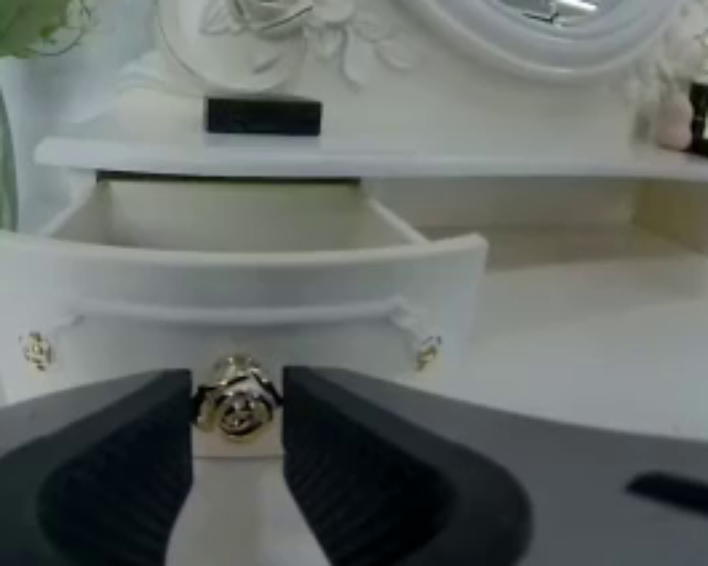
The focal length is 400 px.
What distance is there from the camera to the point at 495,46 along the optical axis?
0.979ft

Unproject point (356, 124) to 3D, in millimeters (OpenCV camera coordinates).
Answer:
(6, -123, 303)

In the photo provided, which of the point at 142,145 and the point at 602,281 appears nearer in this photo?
the point at 142,145

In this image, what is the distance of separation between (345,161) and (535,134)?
26.7cm

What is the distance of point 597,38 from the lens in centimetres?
33.0

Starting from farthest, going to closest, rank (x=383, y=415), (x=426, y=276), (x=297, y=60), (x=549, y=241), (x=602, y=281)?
(x=549, y=241)
(x=602, y=281)
(x=297, y=60)
(x=426, y=276)
(x=383, y=415)

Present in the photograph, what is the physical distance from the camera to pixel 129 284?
0.098 m

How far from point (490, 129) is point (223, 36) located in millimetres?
243

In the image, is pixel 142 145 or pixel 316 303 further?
pixel 142 145

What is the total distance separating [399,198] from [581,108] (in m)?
0.208

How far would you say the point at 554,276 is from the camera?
315 millimetres

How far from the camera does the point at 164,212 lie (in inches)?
6.62

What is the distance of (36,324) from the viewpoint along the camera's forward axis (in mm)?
97

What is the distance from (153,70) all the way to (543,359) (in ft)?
1.013

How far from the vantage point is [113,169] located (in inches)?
5.81

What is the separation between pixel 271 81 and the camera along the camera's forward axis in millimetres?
266

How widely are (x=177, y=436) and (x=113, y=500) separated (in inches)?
1.03

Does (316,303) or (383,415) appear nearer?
(383,415)

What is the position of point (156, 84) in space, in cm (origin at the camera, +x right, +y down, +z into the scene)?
(-14.0, -14.3, 24.2)

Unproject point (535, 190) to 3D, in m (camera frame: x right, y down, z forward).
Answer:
(0.178, -0.081, 0.388)

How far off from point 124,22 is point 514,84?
0.335m

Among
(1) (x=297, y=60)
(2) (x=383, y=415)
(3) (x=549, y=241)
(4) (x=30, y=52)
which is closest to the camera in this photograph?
(2) (x=383, y=415)

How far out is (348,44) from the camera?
0.271m
